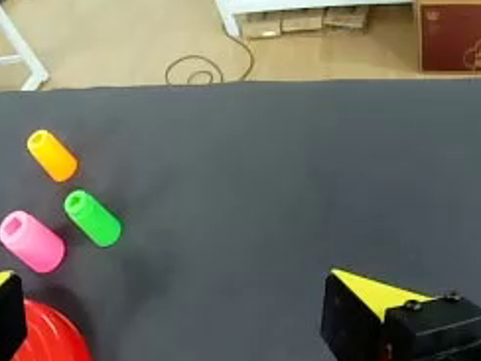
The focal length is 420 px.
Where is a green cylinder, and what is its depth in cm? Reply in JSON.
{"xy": [95, 219], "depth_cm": 34.4}
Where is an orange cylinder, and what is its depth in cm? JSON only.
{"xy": [46, 146], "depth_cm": 41.8}
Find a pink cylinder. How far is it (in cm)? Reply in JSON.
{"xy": [24, 233], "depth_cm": 33.5}
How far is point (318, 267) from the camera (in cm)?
27.5
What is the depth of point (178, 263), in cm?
32.0
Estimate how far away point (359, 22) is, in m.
1.559
